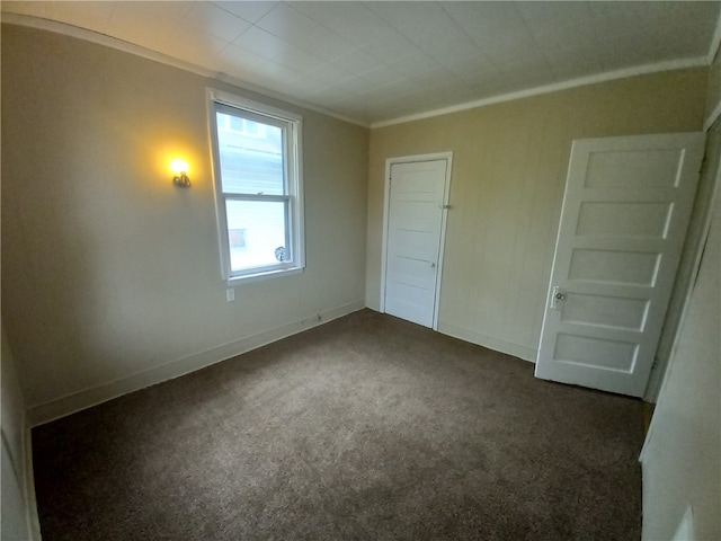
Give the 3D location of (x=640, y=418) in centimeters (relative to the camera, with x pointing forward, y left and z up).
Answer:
(212, -210, -111)

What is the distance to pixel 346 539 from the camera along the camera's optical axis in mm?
1308

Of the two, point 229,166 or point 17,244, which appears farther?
point 229,166

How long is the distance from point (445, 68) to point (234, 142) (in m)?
1.95

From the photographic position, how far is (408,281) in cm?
379

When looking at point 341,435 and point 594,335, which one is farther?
point 594,335

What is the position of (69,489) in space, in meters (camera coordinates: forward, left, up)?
(1.50, 1.54, -1.16)

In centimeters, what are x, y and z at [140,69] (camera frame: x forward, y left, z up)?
(205, 160, 146)

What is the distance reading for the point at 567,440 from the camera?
6.26 feet

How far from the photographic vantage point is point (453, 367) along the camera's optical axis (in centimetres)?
277

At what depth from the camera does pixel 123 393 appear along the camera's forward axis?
225 centimetres

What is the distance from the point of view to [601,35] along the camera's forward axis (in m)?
1.76

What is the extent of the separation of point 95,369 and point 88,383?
0.11m

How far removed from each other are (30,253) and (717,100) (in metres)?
4.41

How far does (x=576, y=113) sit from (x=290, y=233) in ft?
9.63

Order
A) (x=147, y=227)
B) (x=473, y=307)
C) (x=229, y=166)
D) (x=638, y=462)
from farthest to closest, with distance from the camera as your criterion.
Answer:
(x=473, y=307) → (x=229, y=166) → (x=147, y=227) → (x=638, y=462)

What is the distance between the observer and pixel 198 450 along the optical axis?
5.80 feet

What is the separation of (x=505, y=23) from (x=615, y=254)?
1856 millimetres

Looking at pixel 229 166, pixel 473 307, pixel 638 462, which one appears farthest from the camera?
pixel 473 307

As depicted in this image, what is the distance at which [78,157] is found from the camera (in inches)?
74.4

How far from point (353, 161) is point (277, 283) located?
184cm

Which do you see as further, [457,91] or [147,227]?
[457,91]

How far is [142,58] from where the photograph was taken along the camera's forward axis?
6.71 feet
